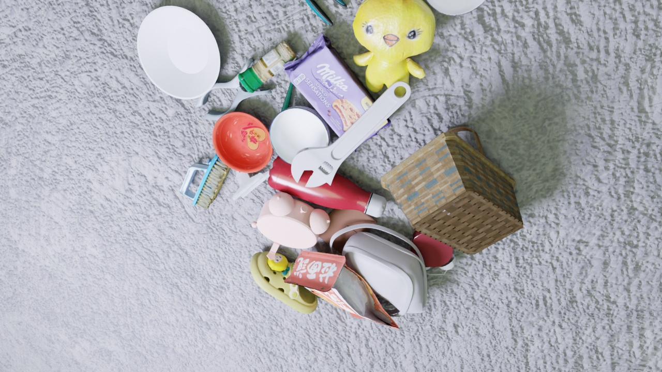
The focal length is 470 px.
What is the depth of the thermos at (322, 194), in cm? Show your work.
Edge pixels: (269, 172), (386, 205)
True span across the line of sight ≈ 24.2 cm
Span in pixels = sqrt((386 - 269)^2 + (205 - 172)^2) = 122 px
Depth = focal length * true span / span in pixels = 470 * 24.2 / 122 = 93.2 cm
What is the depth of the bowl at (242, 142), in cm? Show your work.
Edge pixels: (242, 112), (242, 172)
True span across the line of sight ≈ 12.3 cm
Span in pixels = 172 - 112 = 60 px
Depth = focal length * true span / span in pixels = 470 * 12.3 / 60 = 96.3 cm
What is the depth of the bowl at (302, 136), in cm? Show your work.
Edge pixels: (273, 148), (326, 123)
True span across the line of sight ≈ 11.3 cm
Span in pixels = sqrt((326 - 273)^2 + (148 - 123)^2) = 59 px
Depth = focal length * true span / span in pixels = 470 * 11.3 / 59 = 90.0 cm
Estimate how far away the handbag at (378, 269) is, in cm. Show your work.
Edge pixels: (339, 229), (422, 311)
True span across the line of sight ≈ 24.7 cm
Span in pixels = sqrt((422 - 339)^2 + (311 - 229)^2) = 117 px
Depth = focal length * true span / span in pixels = 470 * 24.7 / 117 = 99.2 cm
